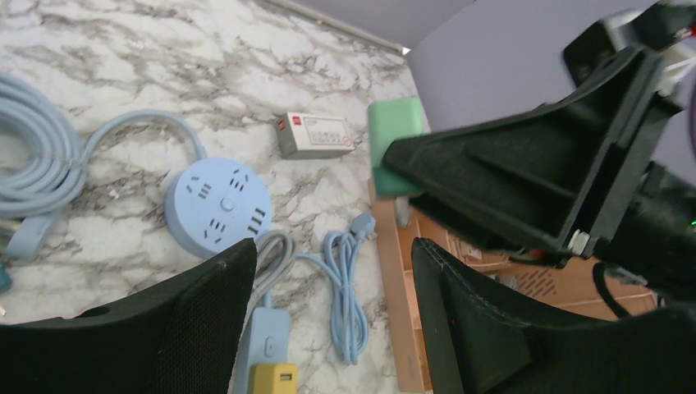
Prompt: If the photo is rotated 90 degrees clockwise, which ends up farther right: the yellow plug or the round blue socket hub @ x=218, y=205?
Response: The round blue socket hub.

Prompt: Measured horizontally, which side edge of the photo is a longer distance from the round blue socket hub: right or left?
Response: Right.

